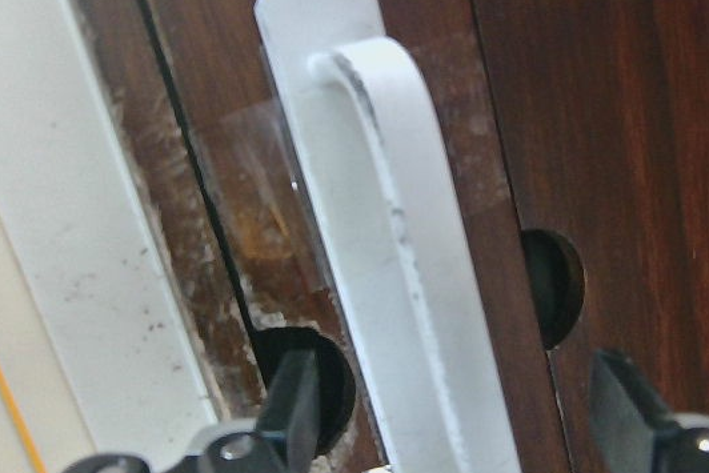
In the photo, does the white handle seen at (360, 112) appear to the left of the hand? yes
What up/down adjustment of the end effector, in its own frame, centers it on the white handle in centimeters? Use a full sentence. In the end effector's frame, the white handle's up/down displacement from the approach line is 6.5 centimetres up.
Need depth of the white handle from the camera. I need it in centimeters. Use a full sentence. In this image, the depth of the white handle is roughly 12.6 centimetres.
